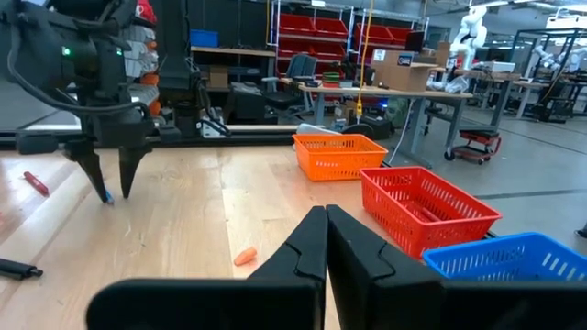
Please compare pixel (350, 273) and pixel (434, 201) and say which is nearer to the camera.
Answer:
pixel (350, 273)
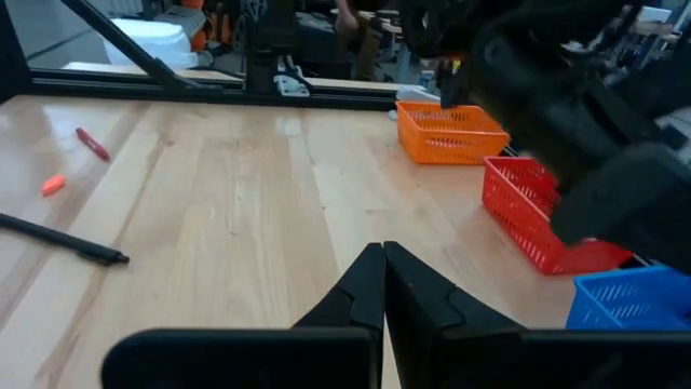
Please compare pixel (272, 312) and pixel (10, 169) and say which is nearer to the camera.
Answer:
pixel (272, 312)
